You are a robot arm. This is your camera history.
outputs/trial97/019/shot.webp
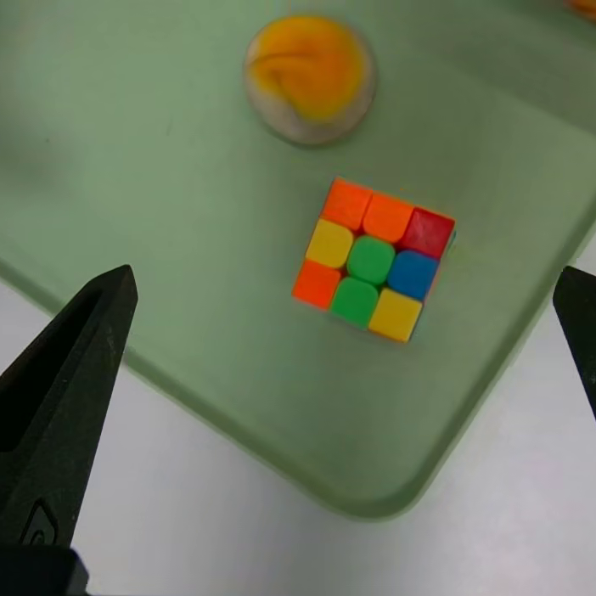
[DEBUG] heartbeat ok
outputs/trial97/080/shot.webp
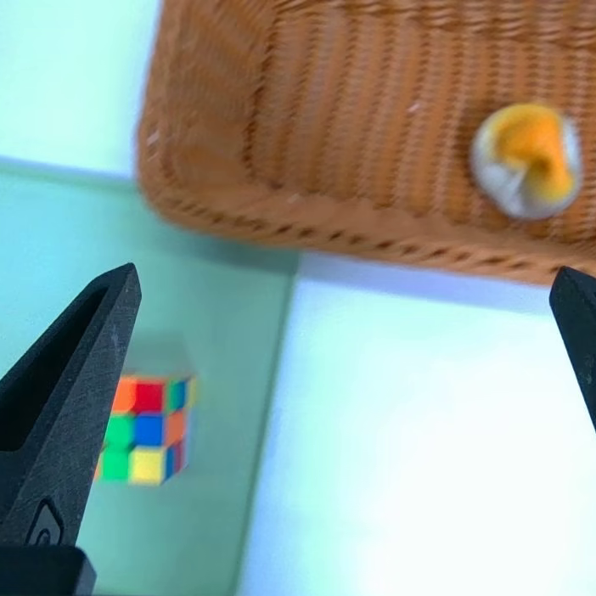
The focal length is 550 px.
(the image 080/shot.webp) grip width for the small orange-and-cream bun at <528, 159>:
2.4 in.
